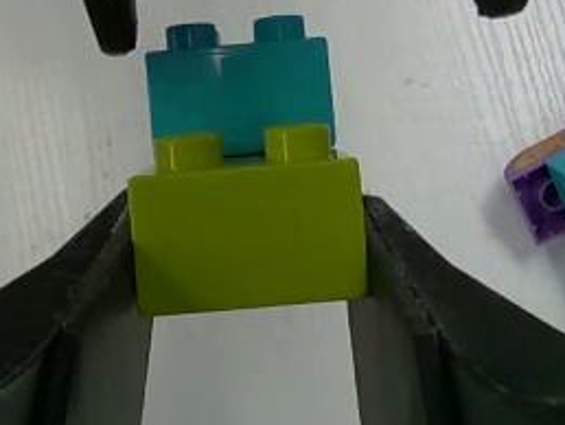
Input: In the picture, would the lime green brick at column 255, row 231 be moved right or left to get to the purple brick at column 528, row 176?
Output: right
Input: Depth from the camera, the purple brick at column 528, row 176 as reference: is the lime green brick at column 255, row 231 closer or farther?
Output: closer
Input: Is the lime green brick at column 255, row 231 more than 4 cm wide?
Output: no
